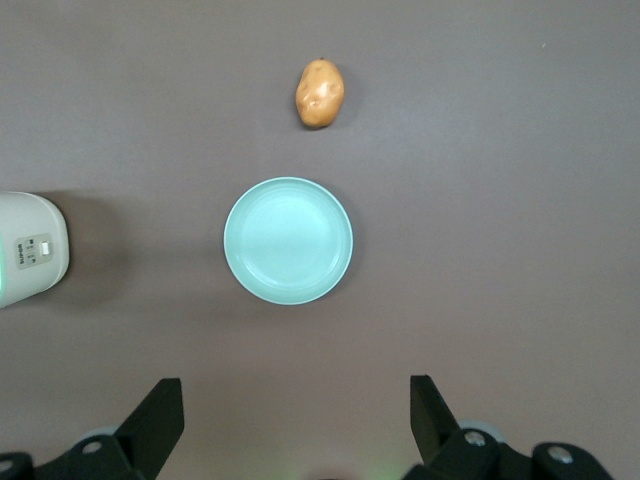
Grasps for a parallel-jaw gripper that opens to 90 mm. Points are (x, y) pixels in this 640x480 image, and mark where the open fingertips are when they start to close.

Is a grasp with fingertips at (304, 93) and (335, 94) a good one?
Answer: No

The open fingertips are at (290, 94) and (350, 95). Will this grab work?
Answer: Yes

